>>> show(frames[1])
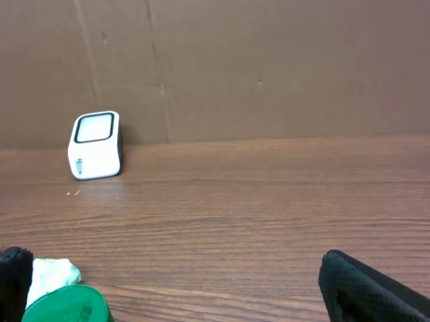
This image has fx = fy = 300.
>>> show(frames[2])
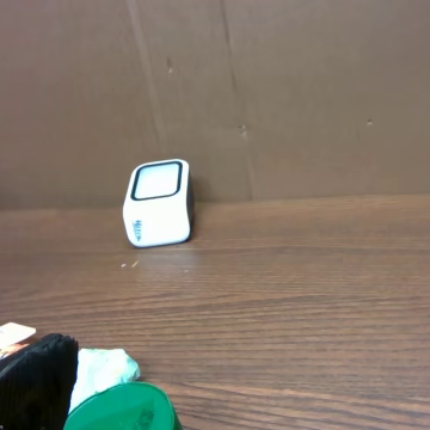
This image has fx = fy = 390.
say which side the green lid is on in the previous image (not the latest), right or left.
left
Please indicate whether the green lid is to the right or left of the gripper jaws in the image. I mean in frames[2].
left
